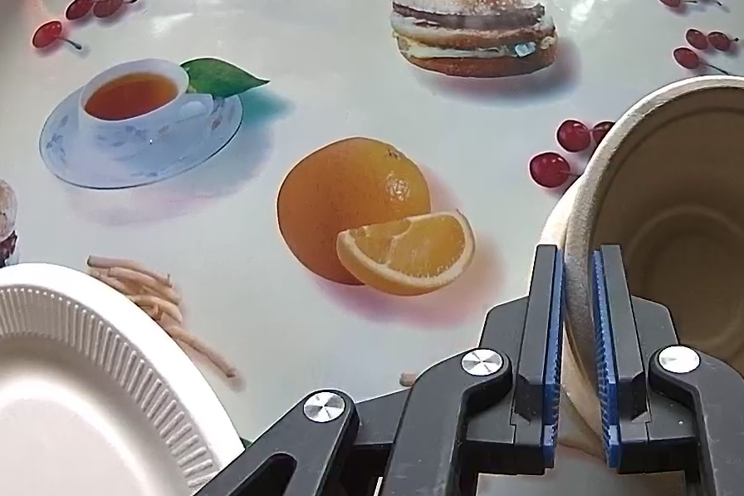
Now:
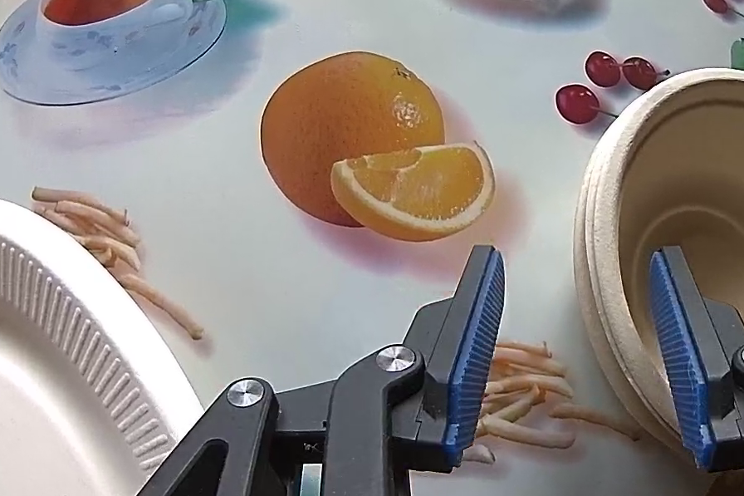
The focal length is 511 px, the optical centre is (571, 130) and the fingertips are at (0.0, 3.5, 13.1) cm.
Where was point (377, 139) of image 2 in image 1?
[374, 212]
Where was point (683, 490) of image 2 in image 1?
out of view
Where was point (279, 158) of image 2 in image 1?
[293, 230]
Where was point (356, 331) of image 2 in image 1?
[362, 369]
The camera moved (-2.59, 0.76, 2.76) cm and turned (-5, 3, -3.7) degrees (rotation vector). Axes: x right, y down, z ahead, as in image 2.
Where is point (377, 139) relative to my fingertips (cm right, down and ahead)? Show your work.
Same point in image 1: (374, 212)
Lens distortion: too large to triangulate
Estimated depth ~ 16.4 cm
Right of the camera ~ -6.6 cm
Down from the camera ~ 0.3 cm
From the fingertips = (right, down, depth) - fingertips = (-6.6, 0.3, 16.4) - (0.0, 3.5, 13.1) = (-6.6, -3.2, 3.3) cm
Between the fingers? no
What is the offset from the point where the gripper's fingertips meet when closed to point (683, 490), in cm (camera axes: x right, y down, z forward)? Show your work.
Same point in image 1: out of view, so can't triangulate
Estimated depth ~ 15.3 cm
Right of the camera ~ 4.2 cm
Down from the camera ~ 13.4 cm
From the fingertips = (right, down, depth) - fingertips = (4.2, 13.4, 15.3) - (0.0, 3.5, 13.1) = (4.2, 9.9, 2.2) cm
Between the fingers? no
